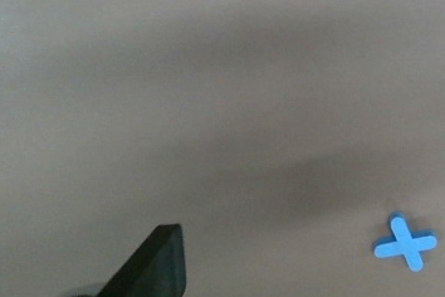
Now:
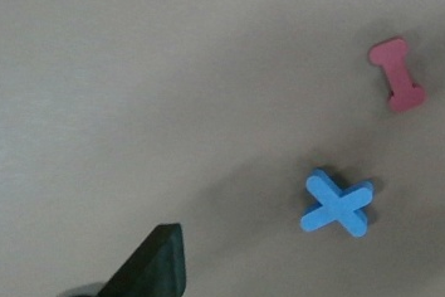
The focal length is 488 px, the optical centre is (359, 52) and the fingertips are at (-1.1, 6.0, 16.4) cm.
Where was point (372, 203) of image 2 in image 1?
[434, 249]
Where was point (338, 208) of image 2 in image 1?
[407, 246]
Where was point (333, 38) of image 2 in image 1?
out of view
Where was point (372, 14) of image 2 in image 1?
out of view
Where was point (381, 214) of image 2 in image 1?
[436, 259]
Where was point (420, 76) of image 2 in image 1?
out of view
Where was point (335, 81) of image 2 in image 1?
[437, 151]
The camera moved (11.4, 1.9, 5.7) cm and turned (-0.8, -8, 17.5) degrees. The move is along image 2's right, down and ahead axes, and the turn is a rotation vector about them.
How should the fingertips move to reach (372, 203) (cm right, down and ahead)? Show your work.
In image 1: (434, 249)
Lens distortion: small
With the camera's turn undone = (434, 249) rotated by (0.8, 8, -17.5) degrees = (562, 206)
Parallax in x = 562 - 372 = 190 px
Pixels from centre = 562 - 359 = 203 px
Depth = (focal length * move right - pixels from centre * move ahead) / parallax = (488 * 11.4 - 203 * 5.7) / 190 = (5563.2 - 1157.1) / 190 = 4406.1 / 190 = 23.2 cm
Right of the camera = (x - centre x) * depth / focal length = (372 - 359) * 23.2 / 488 = 0.6 cm
Down from the camera = (y - centre y) * depth / focal length = (203 - 52) * 23.2 / 488 = 7.2 cm
From the fingertips = (right, down, depth) - fingertips = (0.6, 7.2, 23.2) - (-1.1, 6.0, 16.4) = (1.7, 1.2, 6.8) cm
Between the fingers? no
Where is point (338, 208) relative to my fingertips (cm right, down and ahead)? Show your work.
In image 1: (407, 246)
Lens distortion: small
With the camera's turn undone = (407, 246) rotated by (0.8, 8, -17.5) degrees = (533, 210)
Parallax in x = 533 - 338 = 195 px
Pixels from centre = 533 - 359 = 174 px
Depth = (focal length * move right - pixels from centre * move ahead) / parallax = (488 * 11.4 - 174 * 5.7) / 195 = (5563.2 - 991.8) / 195 = 4571.4 / 195 = 23.4 cm
Right of the camera = (x - centre x) * depth / focal length = (338 - 359) * 23.4 / 488 = -1.0 cm
Down from the camera = (y - centre y) * depth / focal length = (208 - 52) * 23.4 / 488 = 7.5 cm
From the fingertips = (right, down, depth) - fingertips = (-1.0, 7.5, 23.4) - (-1.1, 6.0, 16.4) = (0.1, 1.5, 7.0) cm
Between the fingers? no
